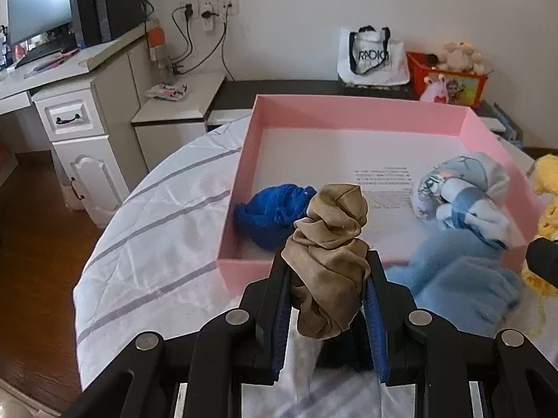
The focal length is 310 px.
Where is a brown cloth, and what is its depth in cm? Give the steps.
Location: (324, 250)
Edge pixels: (287, 263), (365, 260)
Size in pixels = √((365 - 287)² + (263 - 260)²) = 78 px
Actual size ≈ 2.7 cm
Depth = focal length × actual size / size in pixels = 310 × 2.7 / 78 = 10.7 cm
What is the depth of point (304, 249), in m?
0.107
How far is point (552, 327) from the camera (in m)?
0.248
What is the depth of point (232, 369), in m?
0.066
